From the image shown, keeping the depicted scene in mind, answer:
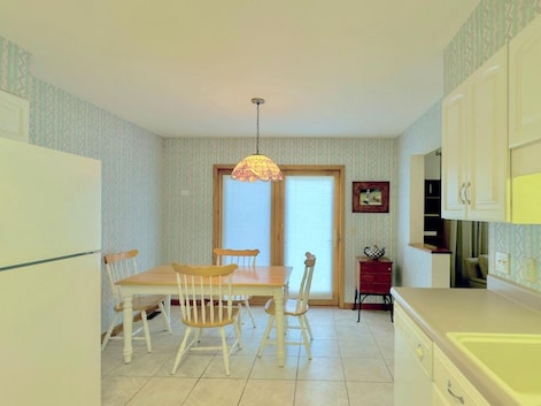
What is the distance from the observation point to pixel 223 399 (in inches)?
99.6

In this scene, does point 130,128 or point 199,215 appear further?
point 199,215

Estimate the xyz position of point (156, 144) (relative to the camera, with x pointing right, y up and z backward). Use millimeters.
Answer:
(-1547, 807, -4997)

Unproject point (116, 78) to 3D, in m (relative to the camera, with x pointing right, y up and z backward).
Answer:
(-1.17, 0.95, -2.81)

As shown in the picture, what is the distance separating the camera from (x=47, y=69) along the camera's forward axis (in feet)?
8.90

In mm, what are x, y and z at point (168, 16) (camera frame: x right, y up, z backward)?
(-520, 959, -1863)

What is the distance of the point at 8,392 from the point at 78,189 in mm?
979

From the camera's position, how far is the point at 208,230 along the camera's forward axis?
5098 mm

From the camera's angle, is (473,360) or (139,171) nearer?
(473,360)

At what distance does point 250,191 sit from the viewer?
5.05m

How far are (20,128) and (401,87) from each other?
8.81 ft

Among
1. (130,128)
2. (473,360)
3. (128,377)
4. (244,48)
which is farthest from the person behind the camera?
(130,128)

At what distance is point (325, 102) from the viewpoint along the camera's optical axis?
3218 millimetres

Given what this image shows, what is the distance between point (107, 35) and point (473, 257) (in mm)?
5049

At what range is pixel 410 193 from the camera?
4095 millimetres

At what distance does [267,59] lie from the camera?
2.32m

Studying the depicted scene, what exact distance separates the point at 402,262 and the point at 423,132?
1.76 meters

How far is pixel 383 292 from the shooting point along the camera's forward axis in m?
4.24

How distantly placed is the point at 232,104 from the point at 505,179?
2.59 metres

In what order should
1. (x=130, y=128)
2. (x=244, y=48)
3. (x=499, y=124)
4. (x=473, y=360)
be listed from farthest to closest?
(x=130, y=128), (x=244, y=48), (x=499, y=124), (x=473, y=360)

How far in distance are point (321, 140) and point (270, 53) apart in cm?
276

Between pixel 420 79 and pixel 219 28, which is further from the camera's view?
pixel 420 79

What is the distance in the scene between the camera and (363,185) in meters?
4.78
